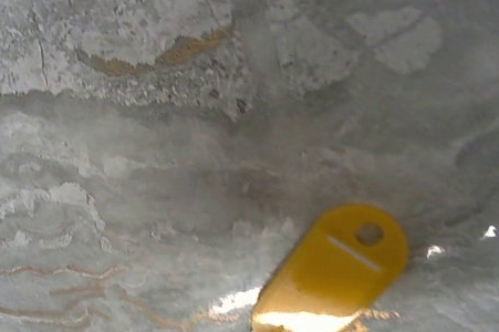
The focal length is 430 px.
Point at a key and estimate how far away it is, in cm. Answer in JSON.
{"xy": [334, 265], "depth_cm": 10.1}
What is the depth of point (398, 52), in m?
0.08
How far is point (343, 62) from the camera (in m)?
0.09
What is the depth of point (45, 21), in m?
0.10
